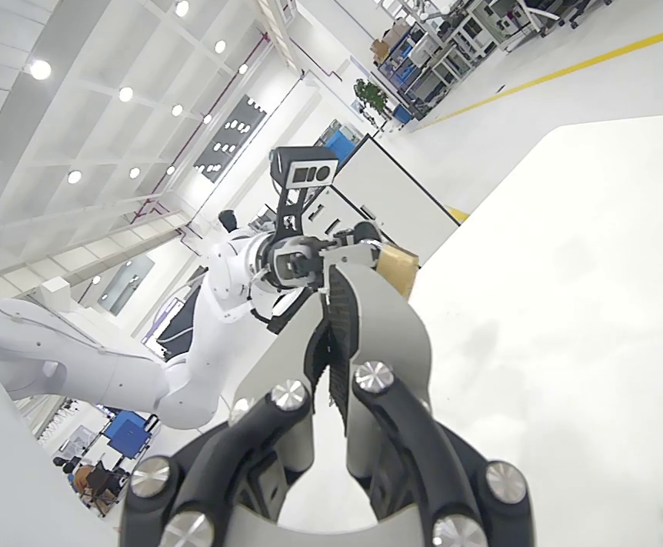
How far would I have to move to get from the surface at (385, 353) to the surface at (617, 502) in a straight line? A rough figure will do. 24 cm.
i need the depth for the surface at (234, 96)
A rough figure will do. 605 cm.
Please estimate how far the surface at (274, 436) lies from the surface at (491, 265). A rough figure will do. 53 cm.
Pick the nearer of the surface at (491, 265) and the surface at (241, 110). The surface at (491, 265).
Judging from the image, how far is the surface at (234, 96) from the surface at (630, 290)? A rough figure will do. 671 cm.
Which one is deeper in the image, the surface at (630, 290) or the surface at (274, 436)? The surface at (630, 290).
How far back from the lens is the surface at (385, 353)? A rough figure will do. 10 cm.
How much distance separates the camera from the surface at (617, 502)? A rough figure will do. 22 cm.
